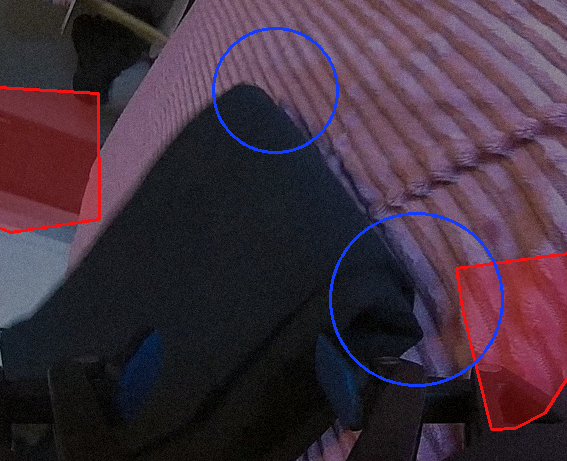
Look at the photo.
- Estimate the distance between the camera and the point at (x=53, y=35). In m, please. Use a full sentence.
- The z-distance from the camera to the point at (x=53, y=35) is 2.13 m.
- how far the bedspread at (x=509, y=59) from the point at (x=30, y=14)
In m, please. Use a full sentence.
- The point at (x=30, y=14) lies at a distance from the bedspread at (x=509, y=59) of about 2.53 m.
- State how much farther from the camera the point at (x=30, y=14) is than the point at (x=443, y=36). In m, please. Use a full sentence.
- The additional distance from the camera to the point at (x=30, y=14), beyond the point at (x=443, y=36), is 1.78 m.
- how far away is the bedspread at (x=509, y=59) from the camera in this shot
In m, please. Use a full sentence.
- Seen from the camera, the bedspread at (x=509, y=59) lies at a depth of 0.16 m.
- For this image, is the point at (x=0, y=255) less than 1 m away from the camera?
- no
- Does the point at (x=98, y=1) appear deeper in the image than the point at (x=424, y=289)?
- yes
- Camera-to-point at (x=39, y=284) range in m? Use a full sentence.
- Relative to the camera, the point at (x=39, y=284) sits at a depth of 1.68 m.
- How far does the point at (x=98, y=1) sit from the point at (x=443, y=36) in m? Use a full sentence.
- The point at (x=443, y=36) and the point at (x=98, y=1) are 1.85 m apart.
